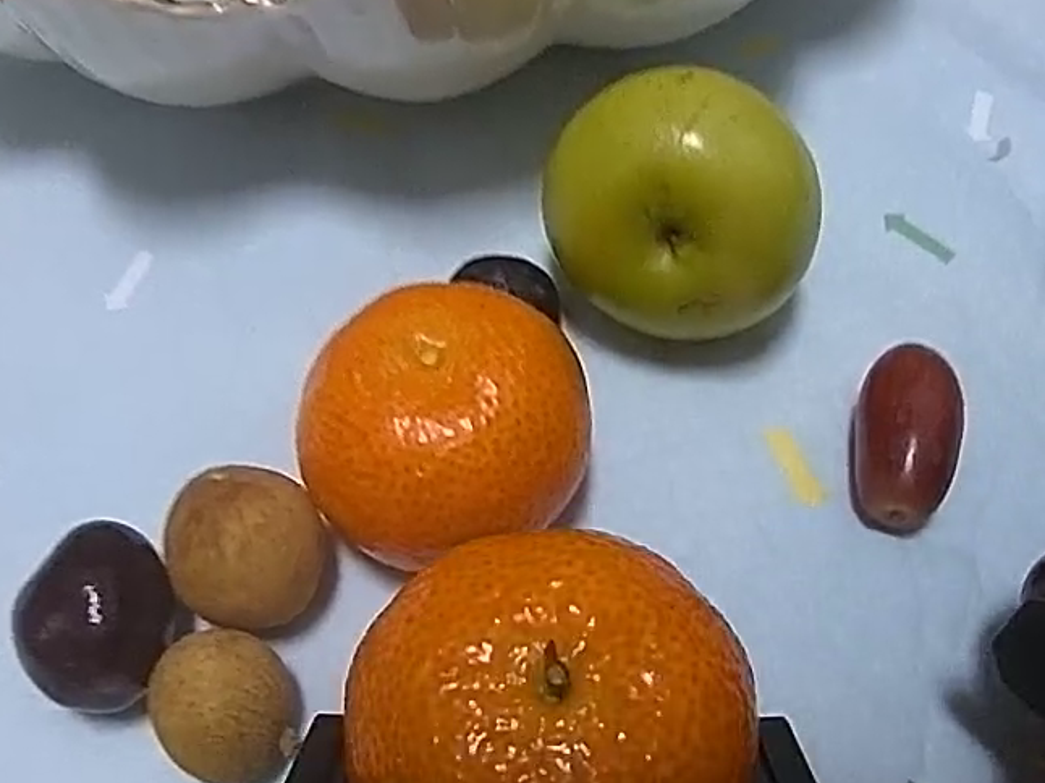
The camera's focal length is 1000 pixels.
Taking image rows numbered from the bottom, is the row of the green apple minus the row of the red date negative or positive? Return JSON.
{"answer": "positive"}
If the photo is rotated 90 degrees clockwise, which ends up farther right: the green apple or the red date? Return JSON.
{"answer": "the green apple"}
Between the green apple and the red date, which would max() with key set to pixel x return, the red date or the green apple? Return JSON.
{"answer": "the red date"}
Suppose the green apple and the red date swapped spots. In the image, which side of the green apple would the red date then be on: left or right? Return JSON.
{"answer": "left"}
